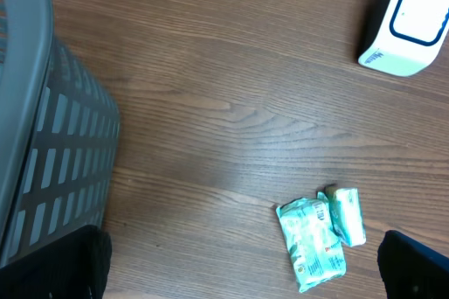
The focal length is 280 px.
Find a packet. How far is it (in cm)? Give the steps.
Location: (314, 249)
Edge pixels: (300, 198), (324, 281)
Size in the image = √((324 - 300)² + (281 - 198)²) = 86 px
Actual size ≈ 11.3 cm
Distance from the camera = focal length × actual size / size in the image = 280 × 11.3 / 86 = 36.8 cm
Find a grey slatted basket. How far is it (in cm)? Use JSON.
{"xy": [58, 182], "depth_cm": 20.2}
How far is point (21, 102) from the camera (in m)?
0.134
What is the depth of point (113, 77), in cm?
39.4
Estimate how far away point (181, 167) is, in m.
0.399
